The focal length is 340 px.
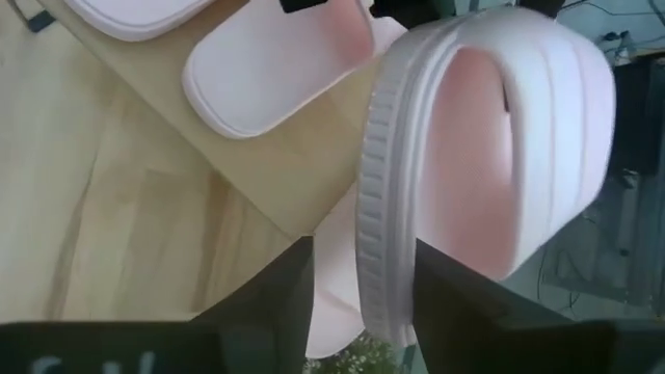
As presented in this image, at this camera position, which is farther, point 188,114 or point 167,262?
point 167,262

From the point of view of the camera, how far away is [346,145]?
32.0 centimetres

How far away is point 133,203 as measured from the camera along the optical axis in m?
0.35

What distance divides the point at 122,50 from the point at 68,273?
0.24 metres

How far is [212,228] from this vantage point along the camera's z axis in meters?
0.40

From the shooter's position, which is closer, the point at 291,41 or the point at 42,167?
the point at 291,41

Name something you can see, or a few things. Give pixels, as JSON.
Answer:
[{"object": "pink slide", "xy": [488, 135]}]

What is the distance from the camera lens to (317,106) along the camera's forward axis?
0.30 metres

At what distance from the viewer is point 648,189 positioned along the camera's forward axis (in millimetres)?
2032

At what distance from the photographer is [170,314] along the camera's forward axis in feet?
1.24

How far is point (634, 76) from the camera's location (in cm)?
181.7

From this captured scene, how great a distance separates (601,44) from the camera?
256.3cm

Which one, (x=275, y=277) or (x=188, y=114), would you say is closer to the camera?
(x=275, y=277)

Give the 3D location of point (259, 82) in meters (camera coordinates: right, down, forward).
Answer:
(-0.051, -0.076, 0.240)

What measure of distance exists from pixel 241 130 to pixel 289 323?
193 millimetres

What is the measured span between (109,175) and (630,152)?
2.39 metres

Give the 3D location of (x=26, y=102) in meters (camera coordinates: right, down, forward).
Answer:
(-0.282, -0.081, 0.310)

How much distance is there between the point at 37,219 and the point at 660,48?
4.17 metres
